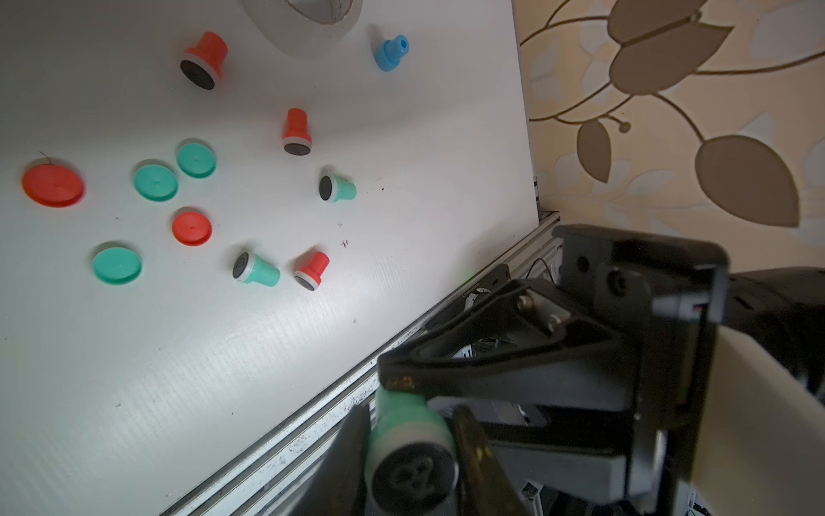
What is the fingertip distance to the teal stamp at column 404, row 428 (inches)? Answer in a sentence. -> The teal stamp at column 404, row 428 is located 0.9 in from the end effector's fingertips.
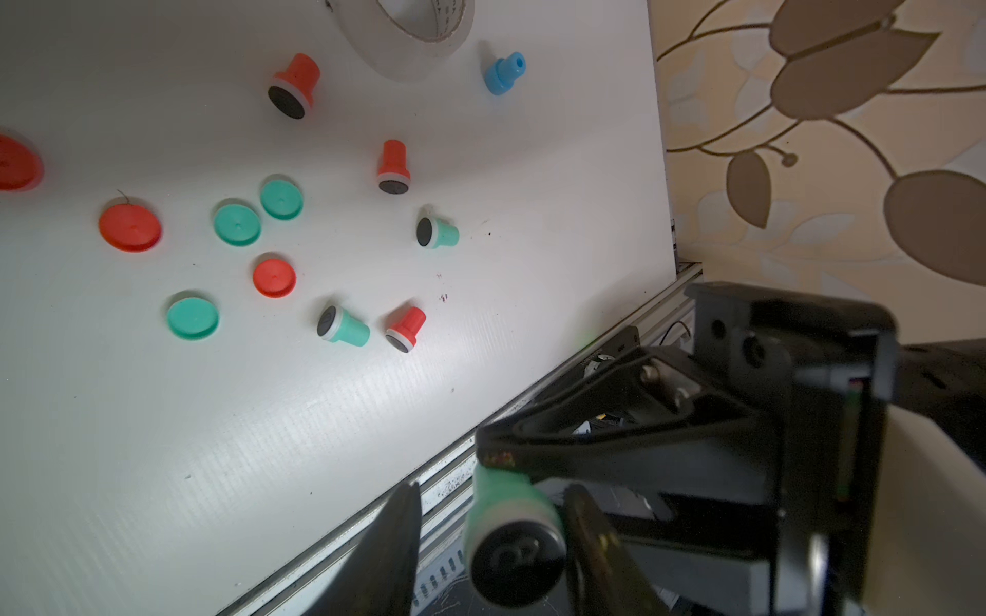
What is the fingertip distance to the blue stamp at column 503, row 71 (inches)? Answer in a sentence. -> The blue stamp at column 503, row 71 is located 13.2 in from the end effector's fingertips.
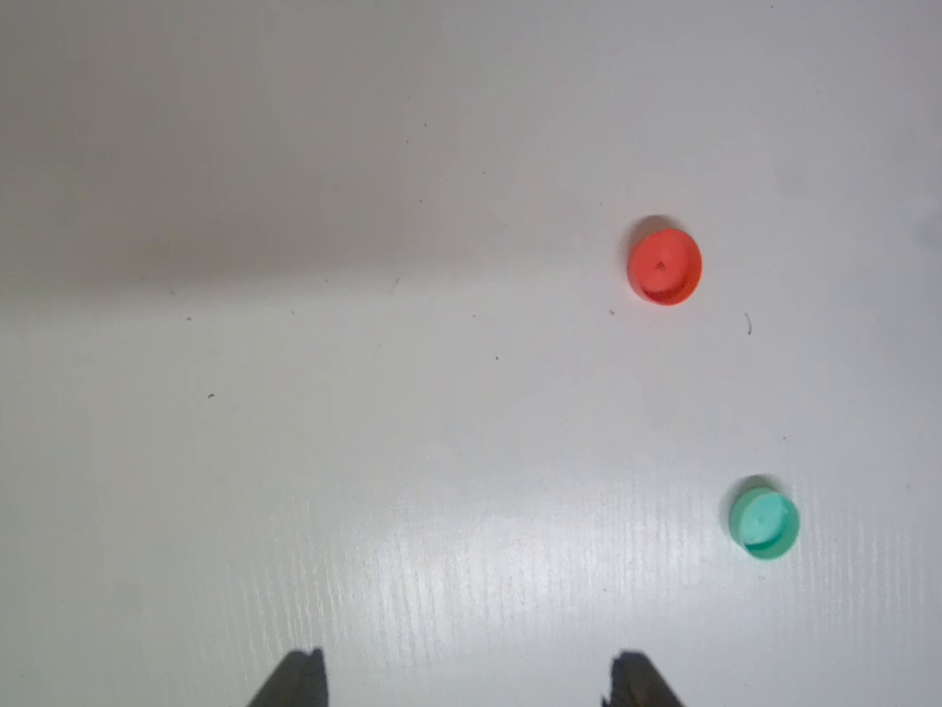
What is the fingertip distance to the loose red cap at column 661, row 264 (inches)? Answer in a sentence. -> The loose red cap at column 661, row 264 is located 6.4 in from the end effector's fingertips.
